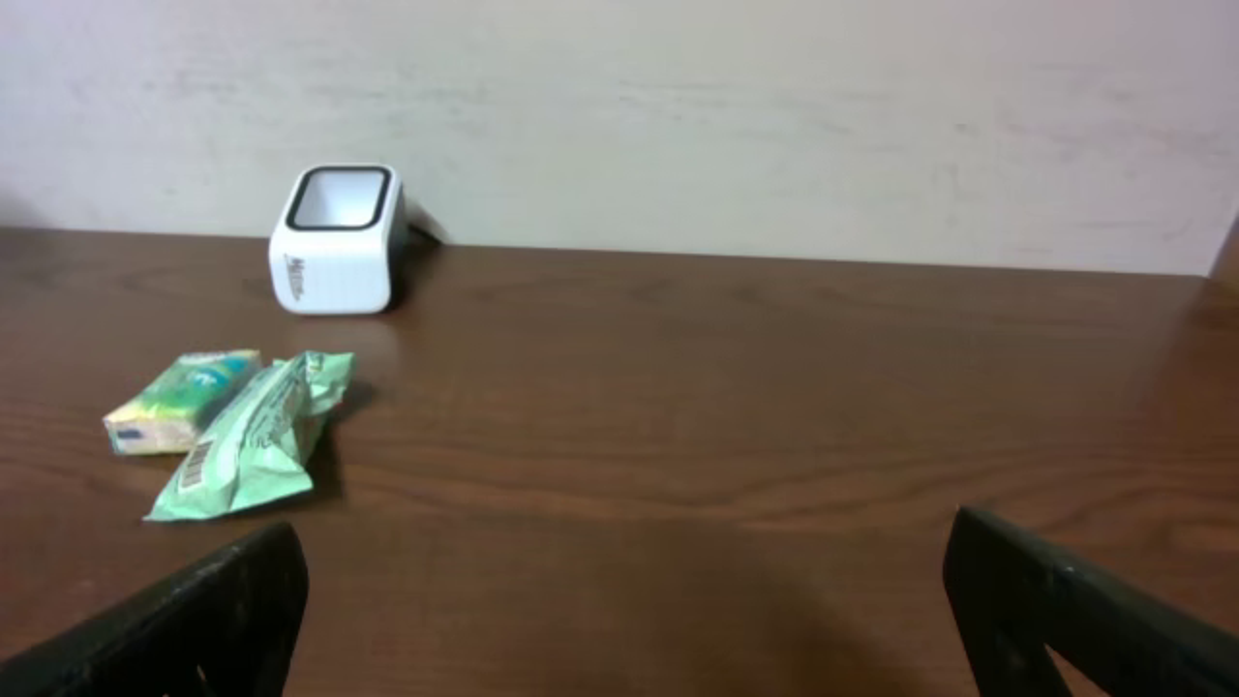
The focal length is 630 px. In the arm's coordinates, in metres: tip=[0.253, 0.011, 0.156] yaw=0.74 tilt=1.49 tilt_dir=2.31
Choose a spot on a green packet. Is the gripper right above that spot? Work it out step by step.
Green packet: at (242, 467)
Going straight down, the gripper lands: below the picture
Error right in the picture: about -0.178 m
Error up in the picture: about 0.164 m
Picture right, in the arm's axes = (cos(yaw), sin(yaw)) = (cos(0.74), sin(0.74)) = (0.738, 0.674)
Picture up, in the arm's axes = (-sin(yaw), cos(yaw)) = (-0.674, 0.738)
Move = error right * picture right + error up * picture up = -0.178 * (0.738, 0.674) + 0.164 * (-0.674, 0.738) = (-0.242, 0.001) m
New position = tip + move = (0.253, 0.011) + (-0.242, 0.001) = (0.011, 0.012) m
Length of the move = sqrt((-0.242)^2 + 0.001^2) = 0.242 m
Lined up (within 0.02 m)? 0.242 >= 0.02, so no
